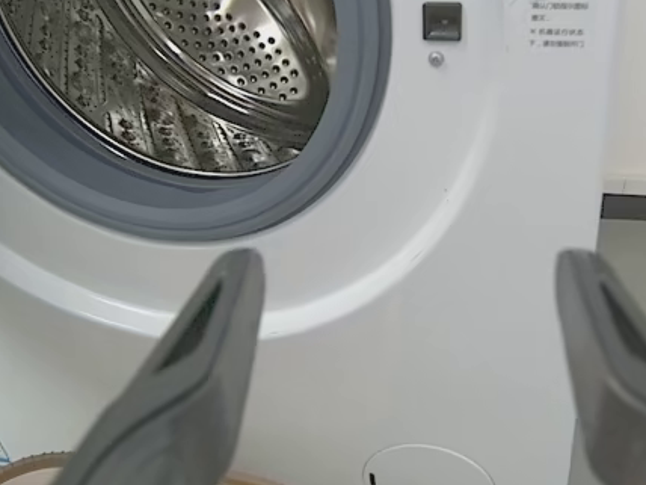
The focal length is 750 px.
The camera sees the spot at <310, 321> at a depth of 21.9 inches.
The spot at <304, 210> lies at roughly 20.7 inches from the camera.
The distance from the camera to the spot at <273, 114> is 35.3 inches.
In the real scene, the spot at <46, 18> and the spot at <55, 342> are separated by 13.2 inches, point to point.
